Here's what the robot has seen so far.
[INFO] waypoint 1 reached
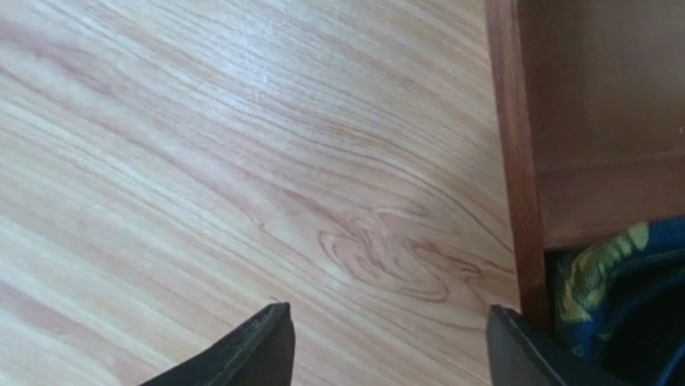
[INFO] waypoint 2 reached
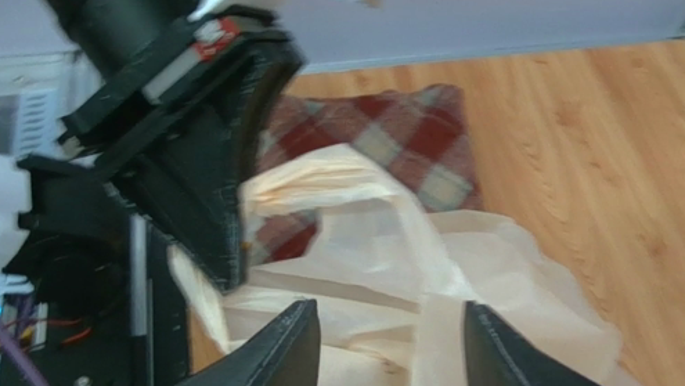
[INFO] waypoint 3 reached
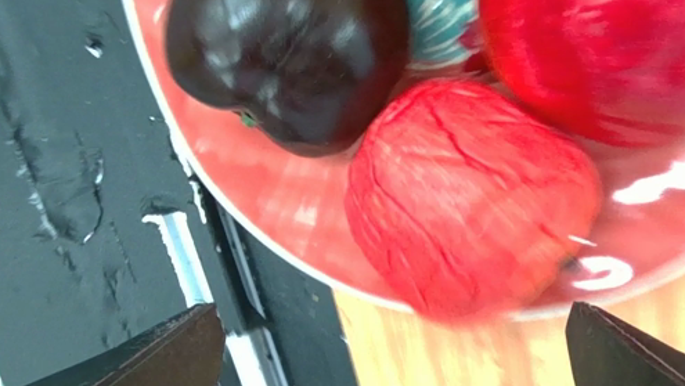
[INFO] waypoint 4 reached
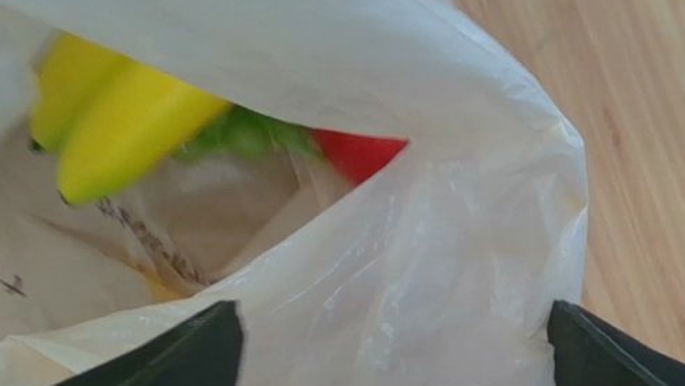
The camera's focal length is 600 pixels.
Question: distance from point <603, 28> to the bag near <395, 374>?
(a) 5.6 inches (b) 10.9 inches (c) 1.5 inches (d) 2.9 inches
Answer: (b)

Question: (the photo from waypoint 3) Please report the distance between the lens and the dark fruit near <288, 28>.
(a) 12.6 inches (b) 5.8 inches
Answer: (b)

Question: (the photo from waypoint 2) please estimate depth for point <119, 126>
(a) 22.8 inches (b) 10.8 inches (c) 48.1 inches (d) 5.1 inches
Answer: (b)

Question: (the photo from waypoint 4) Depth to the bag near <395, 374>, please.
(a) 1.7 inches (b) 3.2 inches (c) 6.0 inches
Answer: (c)

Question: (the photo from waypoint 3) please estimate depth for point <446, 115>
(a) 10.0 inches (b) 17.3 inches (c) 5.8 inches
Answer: (c)

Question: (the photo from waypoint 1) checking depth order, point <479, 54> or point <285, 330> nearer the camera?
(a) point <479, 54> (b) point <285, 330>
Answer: (b)

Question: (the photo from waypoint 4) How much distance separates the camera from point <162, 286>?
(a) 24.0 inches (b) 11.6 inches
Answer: (b)

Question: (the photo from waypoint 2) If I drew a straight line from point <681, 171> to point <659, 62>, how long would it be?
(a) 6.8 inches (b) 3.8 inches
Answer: (a)

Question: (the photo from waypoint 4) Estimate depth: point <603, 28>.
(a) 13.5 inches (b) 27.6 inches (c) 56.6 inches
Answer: (a)

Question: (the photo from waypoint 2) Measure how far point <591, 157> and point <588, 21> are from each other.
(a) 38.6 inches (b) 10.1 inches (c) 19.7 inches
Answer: (b)

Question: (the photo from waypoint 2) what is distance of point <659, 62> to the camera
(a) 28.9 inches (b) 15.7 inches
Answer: (a)

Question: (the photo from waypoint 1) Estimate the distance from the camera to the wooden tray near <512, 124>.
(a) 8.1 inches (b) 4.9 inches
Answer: (b)

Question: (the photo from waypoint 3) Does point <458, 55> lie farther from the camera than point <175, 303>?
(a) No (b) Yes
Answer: (a)

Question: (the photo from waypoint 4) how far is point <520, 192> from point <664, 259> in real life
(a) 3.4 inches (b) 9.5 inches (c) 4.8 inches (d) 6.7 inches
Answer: (b)

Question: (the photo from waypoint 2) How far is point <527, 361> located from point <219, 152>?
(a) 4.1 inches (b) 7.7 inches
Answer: (b)

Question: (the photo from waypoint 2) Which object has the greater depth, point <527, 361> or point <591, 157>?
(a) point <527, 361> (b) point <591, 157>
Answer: (b)

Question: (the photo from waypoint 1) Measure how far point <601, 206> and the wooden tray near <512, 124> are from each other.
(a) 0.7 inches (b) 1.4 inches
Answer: (b)

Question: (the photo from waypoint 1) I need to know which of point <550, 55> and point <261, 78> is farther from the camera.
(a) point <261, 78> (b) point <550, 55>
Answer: (a)

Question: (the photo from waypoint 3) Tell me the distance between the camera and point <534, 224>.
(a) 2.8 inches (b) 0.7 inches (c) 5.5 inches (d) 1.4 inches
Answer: (c)

